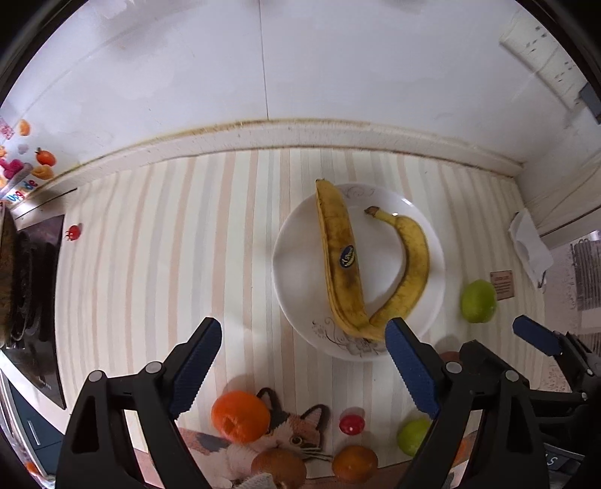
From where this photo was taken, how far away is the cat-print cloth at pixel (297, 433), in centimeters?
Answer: ~22.1 cm
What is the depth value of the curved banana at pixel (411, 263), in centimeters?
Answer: ~24.4 cm
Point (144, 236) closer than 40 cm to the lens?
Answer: Yes
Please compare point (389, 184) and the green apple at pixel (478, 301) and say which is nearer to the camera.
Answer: The green apple at pixel (478, 301)
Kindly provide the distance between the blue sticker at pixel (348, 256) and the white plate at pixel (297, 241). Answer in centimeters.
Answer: ~6.1 cm
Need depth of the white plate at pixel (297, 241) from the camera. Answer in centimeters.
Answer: ~25.8 cm
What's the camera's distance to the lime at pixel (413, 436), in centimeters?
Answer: ~18.7 cm
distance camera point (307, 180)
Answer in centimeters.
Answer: ~30.3 cm
